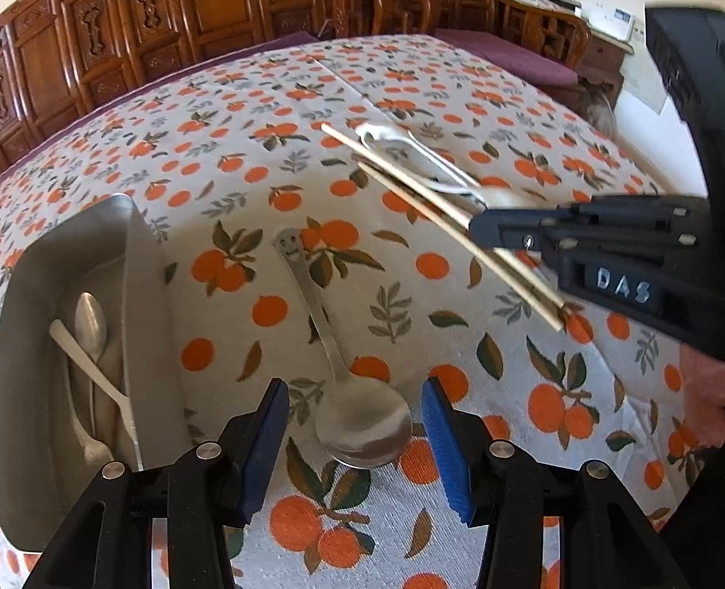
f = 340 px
### Tell me which of the spot at (98, 280) and the spot at (570, 287) sits nearer to the lens.
The spot at (570, 287)

### I'd like the distance from the camera to the spot at (239, 293). No need to be exact.
Roughly 195 millimetres

### If you measured from the camera, would the spot at (348, 215) or the spot at (484, 133) be closer?
The spot at (348, 215)

### Tell me how far into the scene the spot at (427, 186) sits, measured from the camera. No need to be exact.
Roughly 244 millimetres

